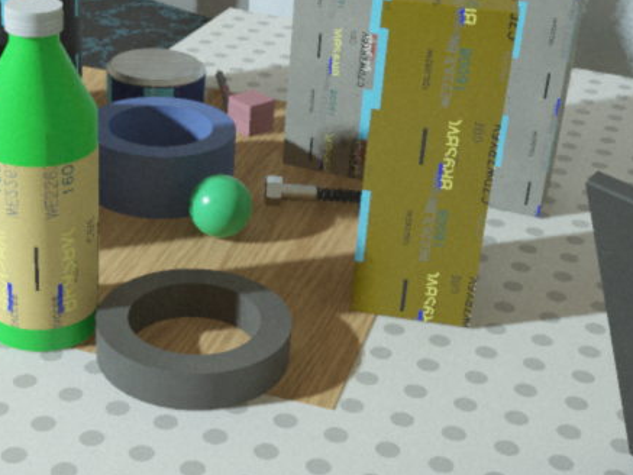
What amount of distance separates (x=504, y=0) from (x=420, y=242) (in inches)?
5.91

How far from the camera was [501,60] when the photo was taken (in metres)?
0.649

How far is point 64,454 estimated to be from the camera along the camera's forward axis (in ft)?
1.952

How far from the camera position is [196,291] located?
0.708 meters

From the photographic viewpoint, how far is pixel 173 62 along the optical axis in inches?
39.51

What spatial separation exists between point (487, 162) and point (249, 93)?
0.344 metres

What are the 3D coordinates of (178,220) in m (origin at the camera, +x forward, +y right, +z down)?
(0.825, -0.097, -0.012)

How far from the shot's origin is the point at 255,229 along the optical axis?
822 millimetres

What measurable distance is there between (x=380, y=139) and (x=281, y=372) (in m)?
0.145

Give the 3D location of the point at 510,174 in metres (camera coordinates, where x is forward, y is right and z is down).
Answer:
(0.865, 0.141, -0.046)

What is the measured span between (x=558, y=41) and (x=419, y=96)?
190 mm

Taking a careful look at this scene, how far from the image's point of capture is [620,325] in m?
0.537

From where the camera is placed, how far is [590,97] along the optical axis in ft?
3.627

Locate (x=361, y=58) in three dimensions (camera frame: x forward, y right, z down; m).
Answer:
(0.863, 0.033, -0.131)

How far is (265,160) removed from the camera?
92.6 centimetres

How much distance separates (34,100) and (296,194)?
0.925 ft

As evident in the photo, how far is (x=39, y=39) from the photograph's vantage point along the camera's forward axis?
60.4cm
